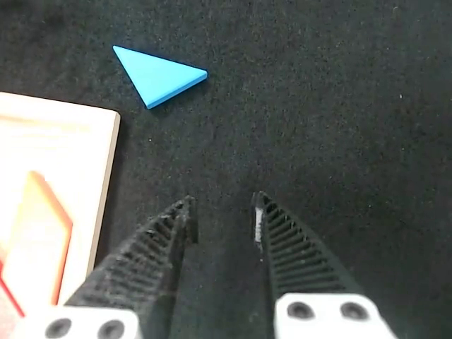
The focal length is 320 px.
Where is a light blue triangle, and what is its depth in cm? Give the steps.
Pixel: (159, 77)
Edge pixels: (147, 108), (161, 58)
Size in pixels = √((161 - 147)² + (108 - 58)²) = 52 px
True size ≈ 2.6 cm
Distance from the camera = focal length × true size / size in pixels = 320 × 2.6 / 52 = 16.0 cm
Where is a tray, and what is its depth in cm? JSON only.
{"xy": [106, 177], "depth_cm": 15.6}
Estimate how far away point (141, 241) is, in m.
0.103
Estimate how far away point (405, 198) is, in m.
0.166
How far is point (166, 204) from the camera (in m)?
0.158
